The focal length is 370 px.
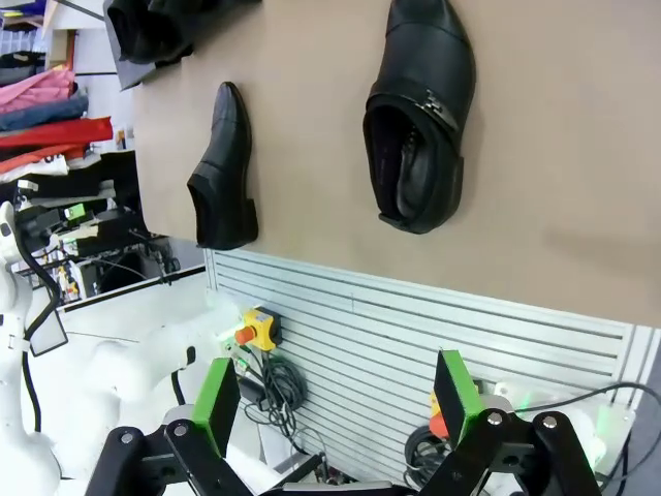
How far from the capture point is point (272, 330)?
2.820 feet

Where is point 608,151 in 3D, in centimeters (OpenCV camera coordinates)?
(25.8, -9.5, 26.8)

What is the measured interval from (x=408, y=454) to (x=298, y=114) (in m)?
0.640

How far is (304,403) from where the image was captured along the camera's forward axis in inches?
35.33

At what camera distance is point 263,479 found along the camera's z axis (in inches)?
35.98

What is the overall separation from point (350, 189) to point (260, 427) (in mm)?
873

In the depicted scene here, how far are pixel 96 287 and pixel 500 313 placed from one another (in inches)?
144.89

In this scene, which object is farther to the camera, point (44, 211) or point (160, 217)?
point (160, 217)

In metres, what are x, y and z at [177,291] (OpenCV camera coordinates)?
(-0.508, 0.124, 1.180)

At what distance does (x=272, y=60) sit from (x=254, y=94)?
65 mm

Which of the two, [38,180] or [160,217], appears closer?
[160,217]

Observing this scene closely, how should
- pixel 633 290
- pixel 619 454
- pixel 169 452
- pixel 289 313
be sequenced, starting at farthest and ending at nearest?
pixel 289 313 → pixel 619 454 → pixel 633 290 → pixel 169 452

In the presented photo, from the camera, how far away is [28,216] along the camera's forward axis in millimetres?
589

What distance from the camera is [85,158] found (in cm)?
169.7

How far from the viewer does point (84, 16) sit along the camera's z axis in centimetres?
275.5

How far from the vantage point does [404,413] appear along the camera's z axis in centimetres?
69.1

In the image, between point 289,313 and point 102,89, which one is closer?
point 289,313

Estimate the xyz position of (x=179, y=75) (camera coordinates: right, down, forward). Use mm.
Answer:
(-313, -372, 678)

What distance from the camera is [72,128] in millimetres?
1569

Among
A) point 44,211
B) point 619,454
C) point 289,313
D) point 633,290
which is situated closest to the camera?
point 633,290

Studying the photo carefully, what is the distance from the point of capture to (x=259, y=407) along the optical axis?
3.120 feet

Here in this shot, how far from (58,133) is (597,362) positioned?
7.275ft

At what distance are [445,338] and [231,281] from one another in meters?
0.592
